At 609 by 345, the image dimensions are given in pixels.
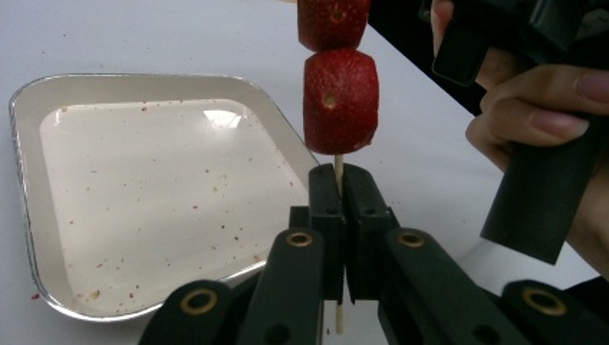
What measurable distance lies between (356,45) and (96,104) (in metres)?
0.179

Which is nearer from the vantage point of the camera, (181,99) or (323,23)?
(323,23)

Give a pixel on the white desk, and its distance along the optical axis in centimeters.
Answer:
(144,36), 26.7 centimeters

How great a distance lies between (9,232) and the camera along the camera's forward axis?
133 millimetres

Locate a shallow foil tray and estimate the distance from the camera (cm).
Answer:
(43, 237), 12.6 cm

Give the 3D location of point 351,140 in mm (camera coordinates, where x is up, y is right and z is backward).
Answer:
(9, 12, -84)

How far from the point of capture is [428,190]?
27.1 centimetres

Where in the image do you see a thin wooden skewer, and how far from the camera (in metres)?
[339,171], 0.095 metres

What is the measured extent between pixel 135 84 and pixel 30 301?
136 mm

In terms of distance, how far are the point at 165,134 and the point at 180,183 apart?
1.61 inches

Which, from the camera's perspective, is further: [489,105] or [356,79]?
[489,105]

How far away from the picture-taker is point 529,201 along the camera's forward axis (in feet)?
0.360

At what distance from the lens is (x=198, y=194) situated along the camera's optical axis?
6.97 inches

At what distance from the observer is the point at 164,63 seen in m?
0.252

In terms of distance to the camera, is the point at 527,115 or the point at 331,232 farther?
the point at 527,115

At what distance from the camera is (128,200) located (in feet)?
0.523

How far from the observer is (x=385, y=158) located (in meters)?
0.279

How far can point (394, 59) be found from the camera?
46.8 centimetres

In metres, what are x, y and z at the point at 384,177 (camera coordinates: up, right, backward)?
(-0.004, 0.066, -0.260)

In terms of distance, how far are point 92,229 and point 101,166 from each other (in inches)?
1.55
